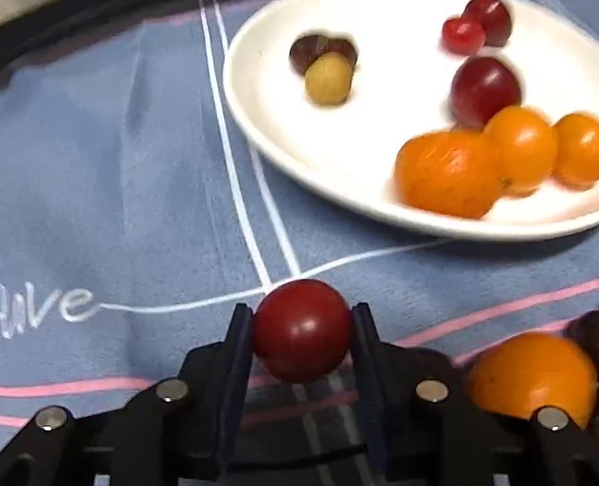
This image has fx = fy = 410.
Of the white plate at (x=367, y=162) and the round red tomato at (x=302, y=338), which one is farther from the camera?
The white plate.
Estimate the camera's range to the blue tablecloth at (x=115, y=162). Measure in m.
Approx. 0.206 m.
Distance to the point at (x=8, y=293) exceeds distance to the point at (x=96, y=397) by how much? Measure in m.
Approx. 0.031 m.
